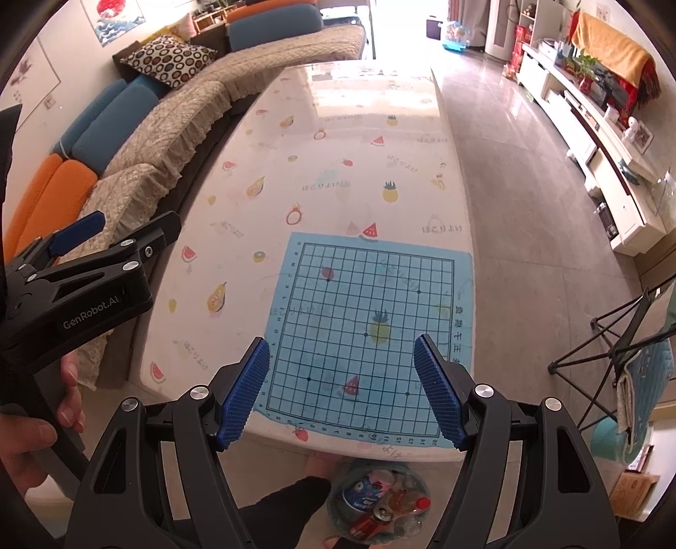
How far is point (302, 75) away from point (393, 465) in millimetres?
1384

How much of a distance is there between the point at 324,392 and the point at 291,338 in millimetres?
109

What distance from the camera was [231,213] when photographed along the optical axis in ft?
1.859

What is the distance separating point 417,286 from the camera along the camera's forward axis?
443 millimetres

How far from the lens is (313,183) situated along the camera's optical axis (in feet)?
1.864

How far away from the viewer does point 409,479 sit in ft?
1.609

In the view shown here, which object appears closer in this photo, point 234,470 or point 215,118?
point 234,470

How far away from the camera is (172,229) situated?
12.5 cm

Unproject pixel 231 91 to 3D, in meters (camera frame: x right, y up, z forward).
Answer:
(-0.706, 1.191, 1.245)

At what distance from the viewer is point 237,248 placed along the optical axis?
525mm

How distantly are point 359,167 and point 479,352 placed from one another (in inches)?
28.20

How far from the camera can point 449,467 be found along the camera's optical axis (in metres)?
0.642

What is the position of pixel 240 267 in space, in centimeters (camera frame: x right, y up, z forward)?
(-20.6, 1.8, 50.4)

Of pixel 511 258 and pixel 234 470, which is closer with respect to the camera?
pixel 234 470

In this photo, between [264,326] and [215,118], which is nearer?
[264,326]

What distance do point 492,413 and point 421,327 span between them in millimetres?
365

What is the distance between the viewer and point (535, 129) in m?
1.235

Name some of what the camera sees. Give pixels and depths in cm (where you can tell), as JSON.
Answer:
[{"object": "light blue grid-printed mat", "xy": [372, 325], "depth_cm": 42.7}, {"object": "translucent teal plastic bin", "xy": [376, 503]}]
